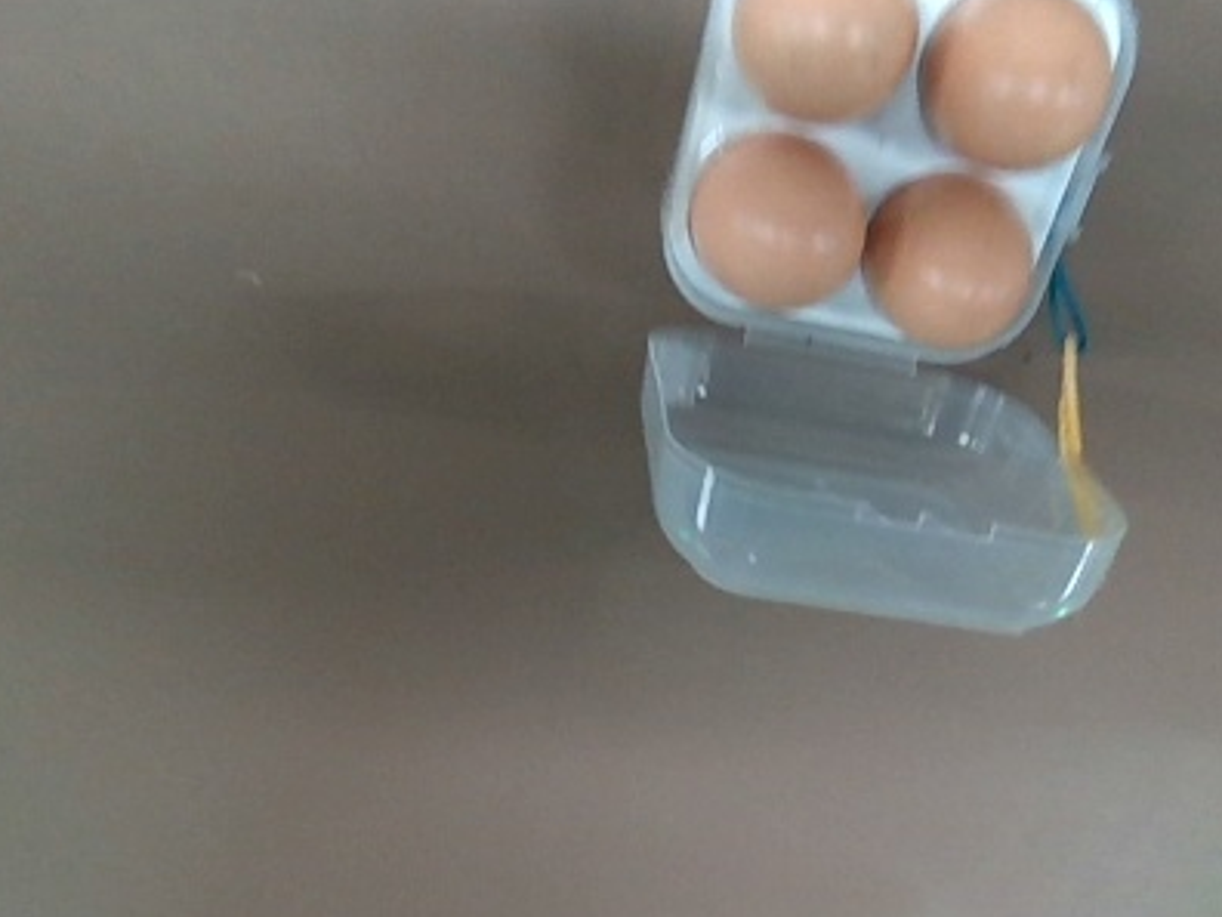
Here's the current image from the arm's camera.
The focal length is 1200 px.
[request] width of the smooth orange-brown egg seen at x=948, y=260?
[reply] 4.0 centimeters
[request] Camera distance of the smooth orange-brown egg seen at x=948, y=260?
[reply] 28.4 centimeters
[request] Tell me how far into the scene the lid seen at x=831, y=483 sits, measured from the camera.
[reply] 26.5 centimeters
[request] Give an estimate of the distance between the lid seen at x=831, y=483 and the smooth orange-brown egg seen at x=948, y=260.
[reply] 6.5 centimeters
